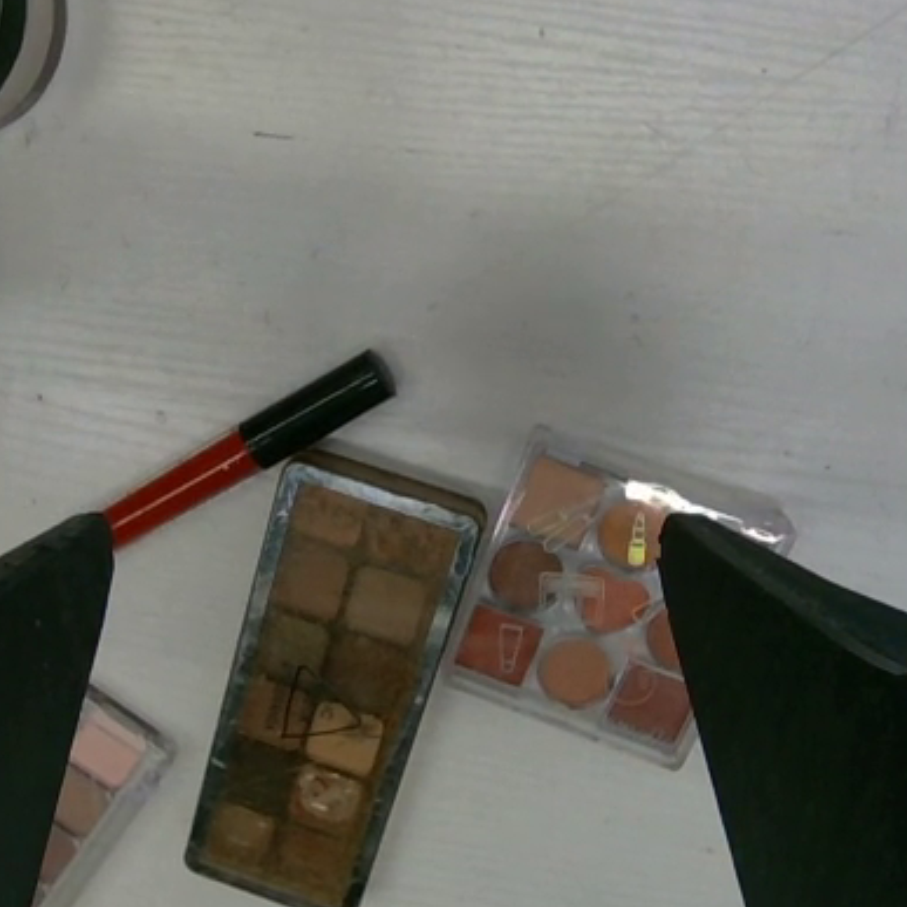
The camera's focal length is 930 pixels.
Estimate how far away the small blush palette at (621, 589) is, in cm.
24.4
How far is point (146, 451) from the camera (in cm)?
24.3
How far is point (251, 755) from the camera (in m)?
0.253
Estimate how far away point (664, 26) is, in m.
0.201
